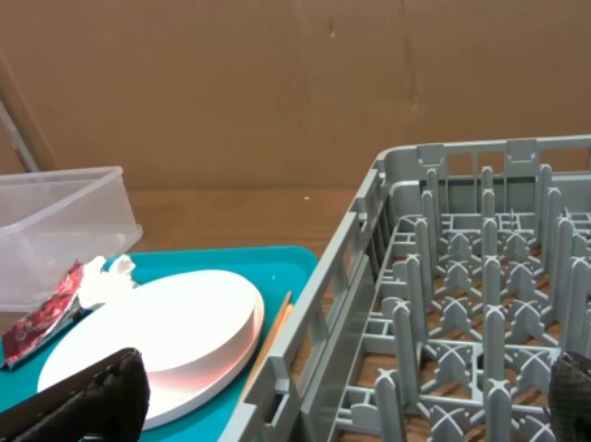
[request] How far off is the red wrapper from the hand's fingertips?
[reply] 44.1 cm
